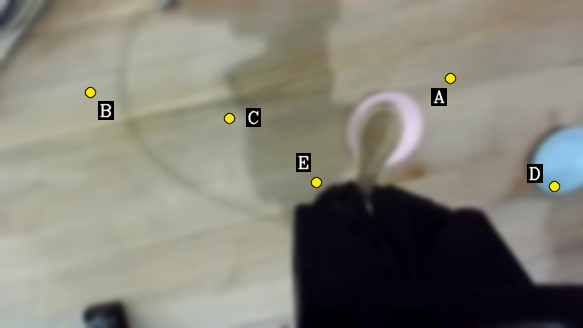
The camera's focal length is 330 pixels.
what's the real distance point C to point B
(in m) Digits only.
0.136
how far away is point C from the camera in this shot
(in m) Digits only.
0.346
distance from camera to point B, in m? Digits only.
0.326
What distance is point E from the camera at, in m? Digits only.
0.376
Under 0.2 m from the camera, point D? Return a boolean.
false
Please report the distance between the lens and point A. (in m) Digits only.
0.354
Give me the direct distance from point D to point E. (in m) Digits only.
0.286
